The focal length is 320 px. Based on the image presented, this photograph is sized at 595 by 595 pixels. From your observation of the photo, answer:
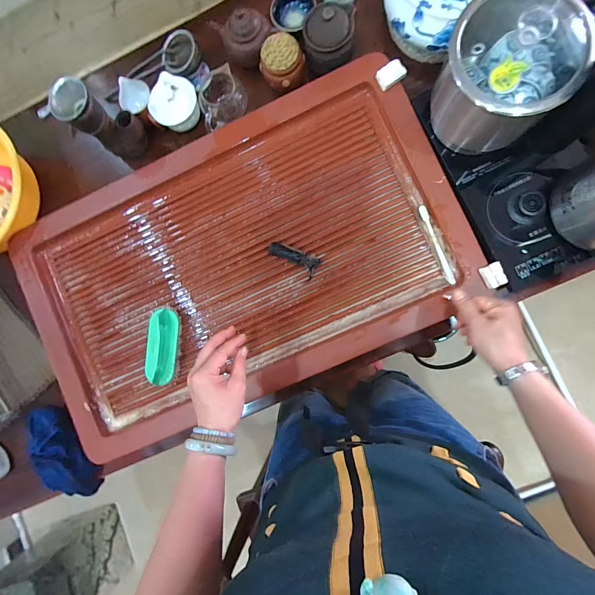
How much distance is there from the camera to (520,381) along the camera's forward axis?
364 millimetres

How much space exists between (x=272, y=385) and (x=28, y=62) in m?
1.371

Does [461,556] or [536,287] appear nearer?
[461,556]

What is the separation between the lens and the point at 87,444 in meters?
0.585

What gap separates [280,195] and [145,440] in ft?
1.653

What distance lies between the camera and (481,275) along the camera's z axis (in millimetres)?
510

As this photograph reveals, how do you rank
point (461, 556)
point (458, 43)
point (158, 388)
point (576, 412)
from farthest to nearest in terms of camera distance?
1. point (158, 388)
2. point (458, 43)
3. point (576, 412)
4. point (461, 556)

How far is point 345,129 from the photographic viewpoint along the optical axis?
1.829ft

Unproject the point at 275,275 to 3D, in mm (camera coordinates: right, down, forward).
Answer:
(-40, -39, 570)

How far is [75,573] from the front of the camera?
1088mm

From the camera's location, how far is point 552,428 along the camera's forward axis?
33.9 centimetres

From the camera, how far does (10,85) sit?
3.536 ft

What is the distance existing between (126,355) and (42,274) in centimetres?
22.8

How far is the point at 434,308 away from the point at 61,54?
4.736 feet

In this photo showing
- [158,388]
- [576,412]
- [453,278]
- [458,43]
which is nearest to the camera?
[576,412]

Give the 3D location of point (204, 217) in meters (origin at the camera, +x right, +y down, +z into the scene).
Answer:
(-0.169, -0.146, 0.580)

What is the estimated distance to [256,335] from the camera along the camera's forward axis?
0.563 metres

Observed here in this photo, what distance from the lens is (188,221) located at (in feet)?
1.907

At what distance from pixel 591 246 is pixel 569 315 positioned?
1.007m

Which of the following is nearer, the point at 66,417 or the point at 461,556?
the point at 461,556

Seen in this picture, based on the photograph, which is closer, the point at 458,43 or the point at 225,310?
the point at 458,43

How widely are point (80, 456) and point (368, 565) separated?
612mm

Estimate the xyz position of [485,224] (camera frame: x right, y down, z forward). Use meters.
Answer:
(0.309, -0.120, 0.515)
